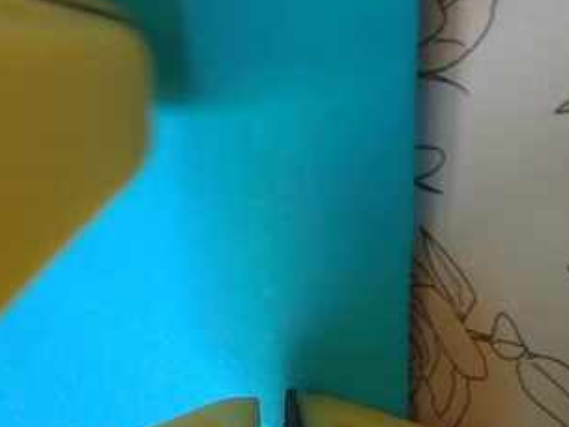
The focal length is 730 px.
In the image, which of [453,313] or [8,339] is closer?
[453,313]

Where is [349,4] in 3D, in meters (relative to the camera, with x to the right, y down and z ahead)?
(0.006, -0.020, 0.070)

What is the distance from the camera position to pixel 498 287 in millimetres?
75

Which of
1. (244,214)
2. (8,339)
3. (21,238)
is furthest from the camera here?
(8,339)

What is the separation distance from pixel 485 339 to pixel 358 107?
0.028 m

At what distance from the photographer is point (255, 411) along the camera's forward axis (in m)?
0.086

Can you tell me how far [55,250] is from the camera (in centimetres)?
6.9

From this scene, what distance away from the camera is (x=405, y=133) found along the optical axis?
0.239 feet

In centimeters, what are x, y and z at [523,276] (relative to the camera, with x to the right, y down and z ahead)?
(2.3, 0.6, 7.3)

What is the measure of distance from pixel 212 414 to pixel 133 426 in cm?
4.1

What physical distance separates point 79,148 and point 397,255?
3.5 cm

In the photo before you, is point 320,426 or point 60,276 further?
point 60,276

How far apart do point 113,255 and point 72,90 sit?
4.5cm

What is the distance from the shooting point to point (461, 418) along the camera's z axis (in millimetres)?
83

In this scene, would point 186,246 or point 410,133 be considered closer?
point 410,133

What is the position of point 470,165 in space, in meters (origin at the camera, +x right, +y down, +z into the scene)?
(0.018, -0.005, 0.073)

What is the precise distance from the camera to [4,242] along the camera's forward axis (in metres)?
0.063

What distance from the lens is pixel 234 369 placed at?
0.323 ft

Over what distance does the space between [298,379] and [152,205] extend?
1.14 inches

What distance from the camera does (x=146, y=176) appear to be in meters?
0.095

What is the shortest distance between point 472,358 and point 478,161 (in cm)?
2.2

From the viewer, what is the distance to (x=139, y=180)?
9.6cm

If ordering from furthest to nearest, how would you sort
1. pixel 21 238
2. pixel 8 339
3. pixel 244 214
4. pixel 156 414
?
1. pixel 8 339
2. pixel 156 414
3. pixel 244 214
4. pixel 21 238
